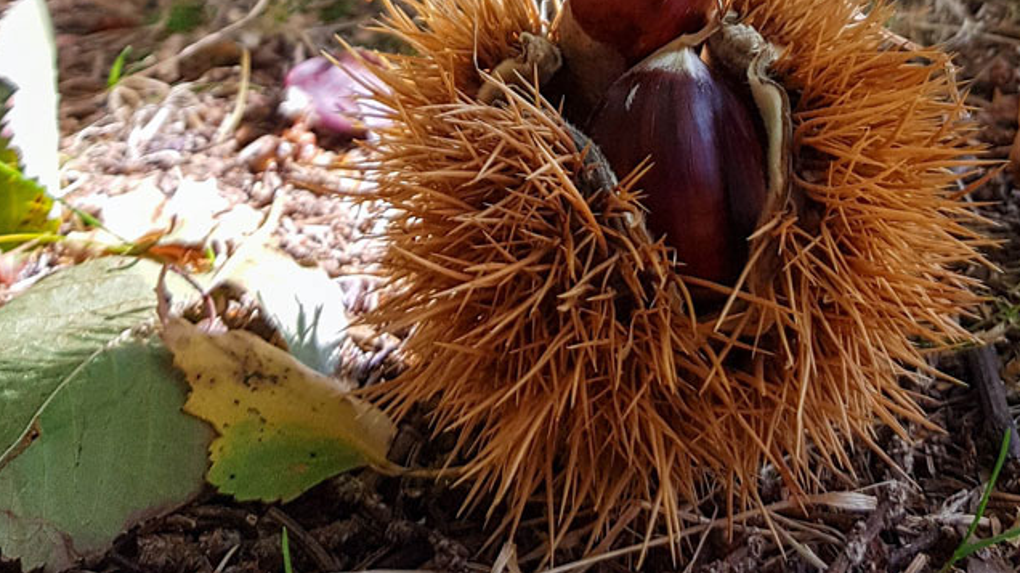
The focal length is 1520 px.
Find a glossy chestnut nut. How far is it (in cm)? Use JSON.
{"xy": [687, 158], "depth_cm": 18.9}
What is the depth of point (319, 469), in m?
0.206
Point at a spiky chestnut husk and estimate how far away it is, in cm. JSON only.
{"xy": [613, 300], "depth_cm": 18.8}
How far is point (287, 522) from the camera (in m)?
0.204
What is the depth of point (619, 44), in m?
0.202
